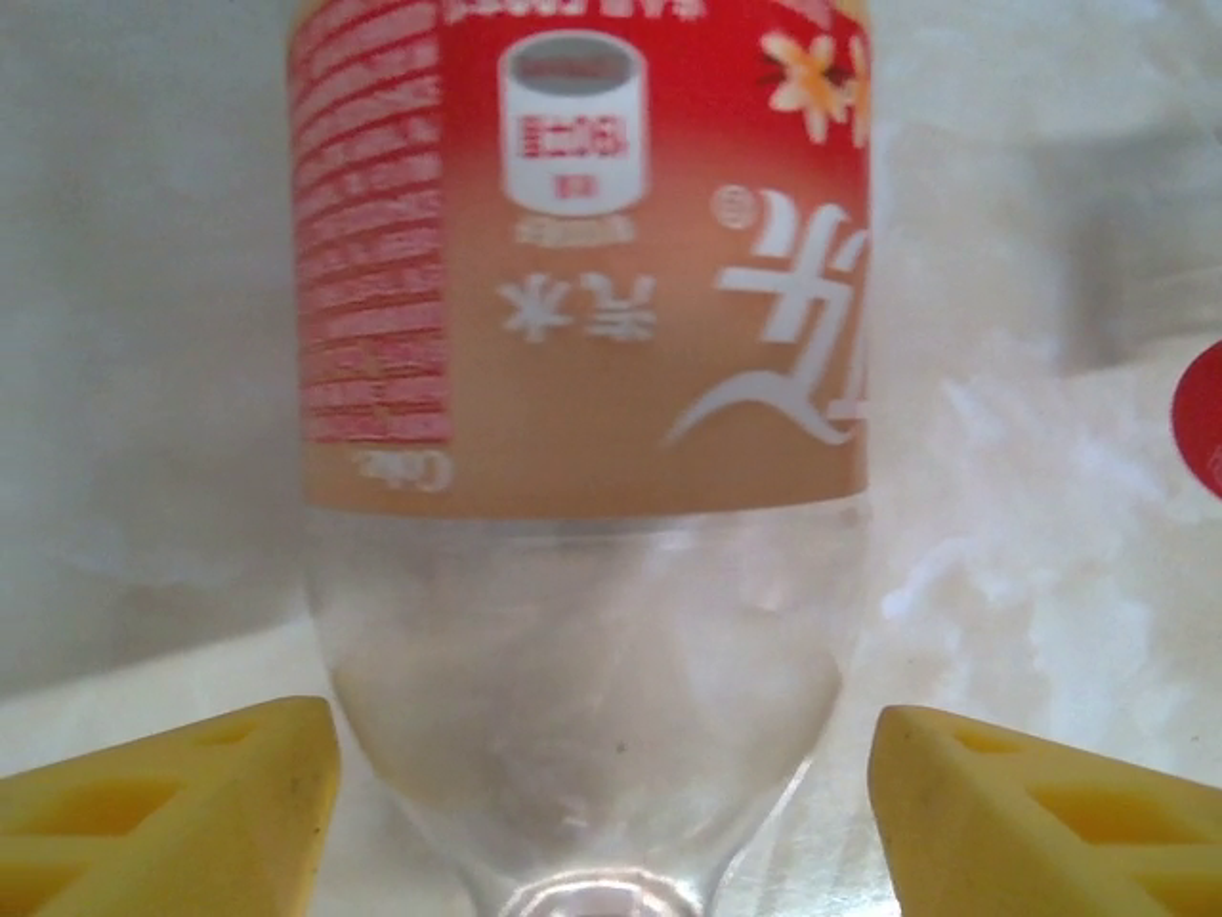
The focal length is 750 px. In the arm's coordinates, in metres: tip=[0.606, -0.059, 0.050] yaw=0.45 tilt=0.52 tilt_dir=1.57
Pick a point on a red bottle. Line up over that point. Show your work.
Red bottle: at (583, 325)
Going straight down, the gripper lands at: (604, 739)
Gap right in the image ≈ -0.009 m
Gap up in the image ≈ 0.046 m
Image right, in the arm's axes = (cos(yaw), sin(yaw)) = (cos(0.45), sin(0.45)) = (0.900, 0.435)
Image up, in the arm's axes = (-sin(yaw), cos(yaw)) = (-0.435, 0.900)
Move = gap right × image right + gap up × image up = -0.009 × (0.900, 0.435) + 0.046 × (-0.435, 0.900) = (-0.028, 0.037) m
Target = tip + move = (0.606, -0.059) + (-0.028, 0.037) = (0.578, -0.022) m
Length of the move = √((-0.028)² + 0.037²) = 0.046 m
Lined up before moving (within 0.02 m)? 0.046 ≥ 0.02, so no
